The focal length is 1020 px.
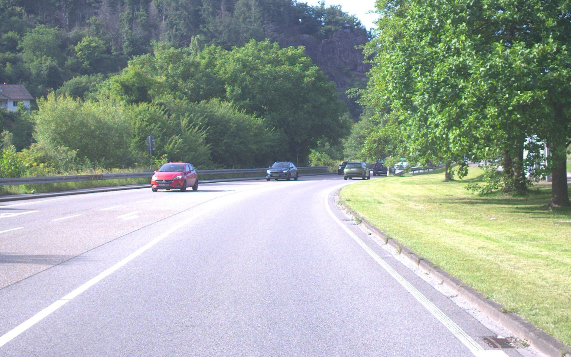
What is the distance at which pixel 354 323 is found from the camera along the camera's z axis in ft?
31.6

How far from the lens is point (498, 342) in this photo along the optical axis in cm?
872

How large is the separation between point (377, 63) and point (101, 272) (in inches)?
1008

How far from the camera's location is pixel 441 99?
26001mm

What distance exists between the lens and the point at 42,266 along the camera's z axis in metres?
14.9

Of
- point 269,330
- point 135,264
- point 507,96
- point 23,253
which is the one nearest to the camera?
point 269,330

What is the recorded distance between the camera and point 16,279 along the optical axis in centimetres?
1323

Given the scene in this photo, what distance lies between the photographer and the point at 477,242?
18095mm

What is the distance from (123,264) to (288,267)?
2464 millimetres

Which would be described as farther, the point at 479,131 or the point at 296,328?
the point at 479,131

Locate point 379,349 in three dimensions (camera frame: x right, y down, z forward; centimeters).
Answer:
(80, 144, 848)

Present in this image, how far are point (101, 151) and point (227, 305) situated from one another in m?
55.9

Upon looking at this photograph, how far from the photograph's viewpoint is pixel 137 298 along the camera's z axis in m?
11.5

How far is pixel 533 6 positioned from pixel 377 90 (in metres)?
13.4

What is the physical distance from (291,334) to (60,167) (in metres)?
51.6

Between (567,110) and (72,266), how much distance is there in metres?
18.9

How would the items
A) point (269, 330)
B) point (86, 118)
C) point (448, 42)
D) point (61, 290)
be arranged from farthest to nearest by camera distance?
point (86, 118), point (448, 42), point (61, 290), point (269, 330)

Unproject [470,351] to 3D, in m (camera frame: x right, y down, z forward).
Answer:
(1.53, 1.43, 8.32)

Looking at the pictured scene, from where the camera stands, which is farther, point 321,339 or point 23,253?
point 23,253

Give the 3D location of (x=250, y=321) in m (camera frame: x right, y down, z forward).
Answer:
(-0.32, 1.41, 9.84)

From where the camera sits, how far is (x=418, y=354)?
26.8ft

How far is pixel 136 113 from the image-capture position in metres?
76.7
